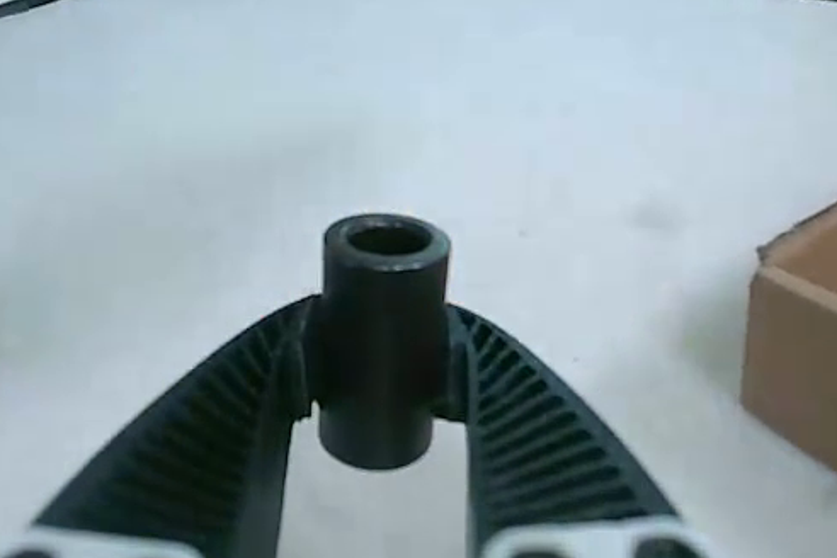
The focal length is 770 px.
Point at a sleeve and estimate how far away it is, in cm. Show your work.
Location: (383, 329)
Endpoints: (381, 215), (381, 470)
Apparent size = 470 − 215 = 255 px
Actual size ≈ 3.9 cm
Depth = focal length × actual size / apparent size = 770 × 3.9 / 255 = 11.8 cm
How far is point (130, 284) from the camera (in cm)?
25.4
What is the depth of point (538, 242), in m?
0.246
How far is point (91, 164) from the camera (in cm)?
33.5
